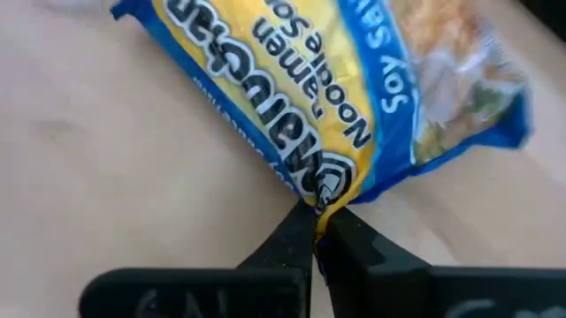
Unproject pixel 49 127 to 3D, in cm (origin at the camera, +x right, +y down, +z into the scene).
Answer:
(-8.9, -1.2, 10.7)

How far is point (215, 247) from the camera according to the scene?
10.8cm

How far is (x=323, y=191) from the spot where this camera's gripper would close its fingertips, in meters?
0.021

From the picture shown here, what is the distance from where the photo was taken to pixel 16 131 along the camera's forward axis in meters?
0.106

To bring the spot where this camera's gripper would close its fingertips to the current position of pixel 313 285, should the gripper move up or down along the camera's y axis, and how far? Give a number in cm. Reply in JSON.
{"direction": "down", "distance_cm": 3.0}

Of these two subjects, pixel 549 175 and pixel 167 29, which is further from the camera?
pixel 549 175

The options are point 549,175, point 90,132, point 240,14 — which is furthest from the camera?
point 549,175

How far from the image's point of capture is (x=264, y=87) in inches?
3.55

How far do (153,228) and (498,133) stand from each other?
5.37 inches

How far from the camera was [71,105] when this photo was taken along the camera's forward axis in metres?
0.110

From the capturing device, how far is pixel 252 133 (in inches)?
3.69

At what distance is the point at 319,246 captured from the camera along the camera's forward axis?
91 mm

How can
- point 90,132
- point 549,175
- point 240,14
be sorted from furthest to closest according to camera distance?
point 549,175
point 90,132
point 240,14

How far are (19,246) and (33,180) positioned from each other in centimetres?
2.3

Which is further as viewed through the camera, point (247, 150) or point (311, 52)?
point (247, 150)

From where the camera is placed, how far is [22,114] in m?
0.107

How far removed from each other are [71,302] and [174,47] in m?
0.096

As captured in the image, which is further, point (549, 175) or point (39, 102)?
point (549, 175)

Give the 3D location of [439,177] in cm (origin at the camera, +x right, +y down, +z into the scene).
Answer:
(6.8, 0.8, 12.5)

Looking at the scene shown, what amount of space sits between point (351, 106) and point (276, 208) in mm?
49

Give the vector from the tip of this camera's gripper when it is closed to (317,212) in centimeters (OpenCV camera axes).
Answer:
(0.0, -0.2, -1.8)

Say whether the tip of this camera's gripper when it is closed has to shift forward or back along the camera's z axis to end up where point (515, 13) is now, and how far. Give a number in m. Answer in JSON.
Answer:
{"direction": "forward", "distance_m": 0.034}

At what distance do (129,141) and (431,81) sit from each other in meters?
0.117

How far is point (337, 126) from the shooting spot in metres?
0.092

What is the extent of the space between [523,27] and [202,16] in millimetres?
158

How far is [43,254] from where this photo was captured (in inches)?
3.97

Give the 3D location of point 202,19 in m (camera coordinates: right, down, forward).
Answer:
(-0.026, -0.044, 0.089)
